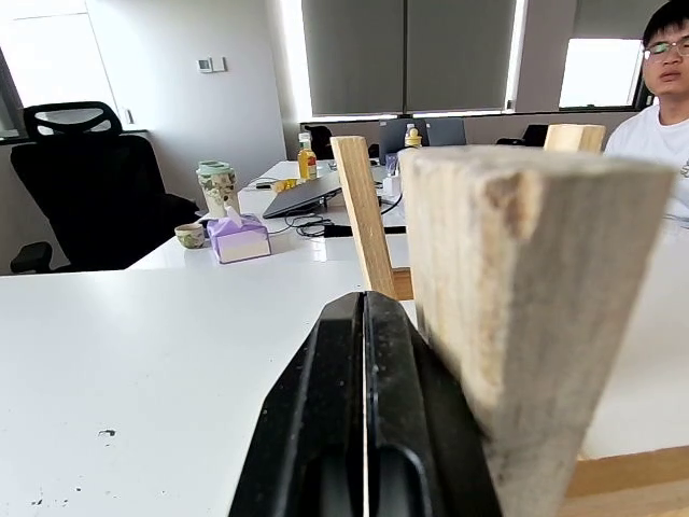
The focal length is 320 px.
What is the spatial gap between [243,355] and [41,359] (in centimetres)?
23.5

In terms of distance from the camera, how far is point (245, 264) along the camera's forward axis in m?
0.614

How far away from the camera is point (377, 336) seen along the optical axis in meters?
0.070

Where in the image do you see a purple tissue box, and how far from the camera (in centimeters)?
[238,238], 61.5 centimeters

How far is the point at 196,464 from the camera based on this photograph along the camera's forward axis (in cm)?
25.9

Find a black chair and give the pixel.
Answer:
(97, 173)

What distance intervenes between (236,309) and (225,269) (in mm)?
157

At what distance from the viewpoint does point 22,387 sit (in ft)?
1.101

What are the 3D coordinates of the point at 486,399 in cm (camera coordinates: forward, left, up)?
(5.8, -2.3, -2.1)

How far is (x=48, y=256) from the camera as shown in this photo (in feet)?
3.351

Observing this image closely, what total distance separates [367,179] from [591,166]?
0.168 metres

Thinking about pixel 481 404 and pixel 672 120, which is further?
pixel 672 120

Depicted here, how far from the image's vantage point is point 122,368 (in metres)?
0.360

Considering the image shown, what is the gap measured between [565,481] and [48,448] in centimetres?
37.6

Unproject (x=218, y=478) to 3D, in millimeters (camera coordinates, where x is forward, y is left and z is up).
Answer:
(249, 105, -151)

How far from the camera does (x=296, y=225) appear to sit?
32.35 inches

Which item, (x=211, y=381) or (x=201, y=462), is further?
(x=211, y=381)

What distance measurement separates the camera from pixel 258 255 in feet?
2.102

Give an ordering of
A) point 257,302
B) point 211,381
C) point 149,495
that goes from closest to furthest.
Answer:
1. point 149,495
2. point 211,381
3. point 257,302
